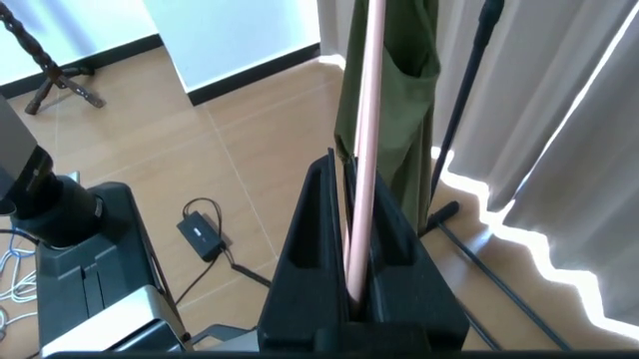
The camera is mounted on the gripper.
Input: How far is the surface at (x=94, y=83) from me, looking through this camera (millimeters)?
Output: It's roughly 2114 mm from the lens.
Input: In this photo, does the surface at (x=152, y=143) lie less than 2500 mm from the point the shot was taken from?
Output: Yep.
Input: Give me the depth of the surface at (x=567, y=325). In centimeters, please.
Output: I'd say 90.3 cm.
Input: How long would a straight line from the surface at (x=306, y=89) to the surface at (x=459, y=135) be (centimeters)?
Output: Close to 86.4 cm.
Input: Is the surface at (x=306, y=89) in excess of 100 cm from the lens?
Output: Yep.
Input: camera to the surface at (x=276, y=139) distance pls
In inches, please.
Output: Depth: 60.7 in.
